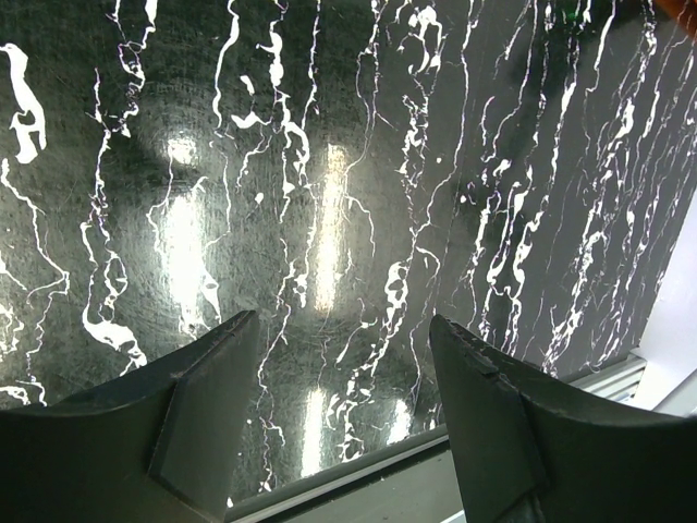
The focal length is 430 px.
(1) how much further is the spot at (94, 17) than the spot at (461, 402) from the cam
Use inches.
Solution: 3.6 inches
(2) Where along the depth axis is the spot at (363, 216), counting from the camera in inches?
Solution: 12.8 inches
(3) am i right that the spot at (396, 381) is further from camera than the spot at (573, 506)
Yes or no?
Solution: yes
